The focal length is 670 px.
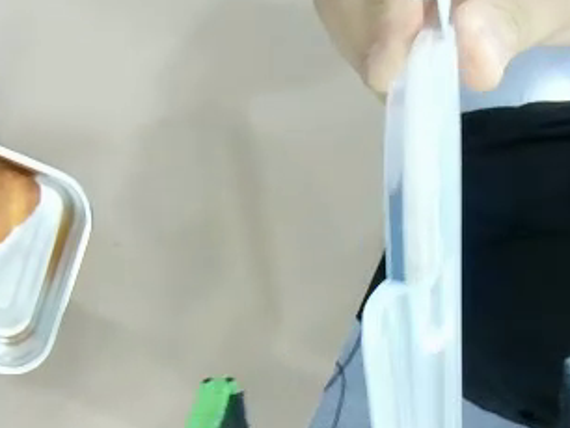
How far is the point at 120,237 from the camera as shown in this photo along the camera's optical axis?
0.470 meters

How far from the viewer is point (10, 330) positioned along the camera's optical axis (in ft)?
1.446

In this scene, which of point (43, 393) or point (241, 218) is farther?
point (241, 218)

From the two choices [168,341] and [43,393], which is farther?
[168,341]

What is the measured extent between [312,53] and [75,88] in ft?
0.599

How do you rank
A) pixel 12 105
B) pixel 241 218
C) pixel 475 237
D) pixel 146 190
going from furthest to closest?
pixel 475 237 → pixel 241 218 → pixel 146 190 → pixel 12 105

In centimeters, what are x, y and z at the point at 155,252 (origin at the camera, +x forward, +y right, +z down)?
(48.2, -9.3, 2.7)

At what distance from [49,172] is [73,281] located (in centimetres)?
7.0

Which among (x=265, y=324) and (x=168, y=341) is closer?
(x=168, y=341)

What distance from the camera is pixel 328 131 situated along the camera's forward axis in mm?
531

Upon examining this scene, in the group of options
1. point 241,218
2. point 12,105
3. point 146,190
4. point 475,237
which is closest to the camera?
point 12,105

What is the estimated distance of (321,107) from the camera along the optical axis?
0.526 m

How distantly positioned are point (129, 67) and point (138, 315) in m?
0.174

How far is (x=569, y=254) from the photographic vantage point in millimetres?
481

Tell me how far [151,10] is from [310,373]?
306 mm

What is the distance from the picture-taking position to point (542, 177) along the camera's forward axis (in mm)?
521

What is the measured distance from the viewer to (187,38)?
47.7 cm

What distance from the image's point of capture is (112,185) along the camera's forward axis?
465 millimetres

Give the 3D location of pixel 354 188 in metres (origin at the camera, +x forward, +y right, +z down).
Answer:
(0.546, 0.056, -0.020)

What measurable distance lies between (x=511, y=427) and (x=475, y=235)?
1.489m

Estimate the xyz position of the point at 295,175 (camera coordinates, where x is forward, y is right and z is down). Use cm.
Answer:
(52.3, 0.7, -2.9)

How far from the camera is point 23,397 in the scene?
17.62 inches

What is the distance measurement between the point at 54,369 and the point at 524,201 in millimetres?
384
